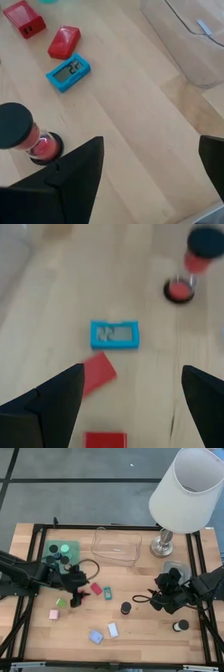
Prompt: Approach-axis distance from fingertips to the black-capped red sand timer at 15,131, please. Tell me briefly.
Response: About 73 mm, forward only.

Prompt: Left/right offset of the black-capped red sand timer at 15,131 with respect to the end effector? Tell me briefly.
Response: About 123 mm to the left.

